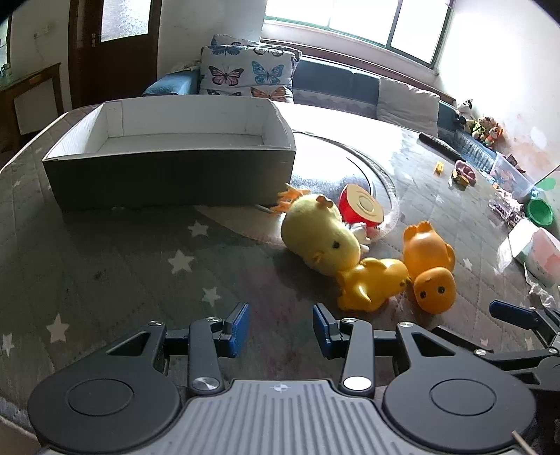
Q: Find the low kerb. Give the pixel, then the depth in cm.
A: no low kerb in this image
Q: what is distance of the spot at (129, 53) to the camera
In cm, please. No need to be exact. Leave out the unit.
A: 138
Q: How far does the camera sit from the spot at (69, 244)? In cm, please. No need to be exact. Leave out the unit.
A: 20
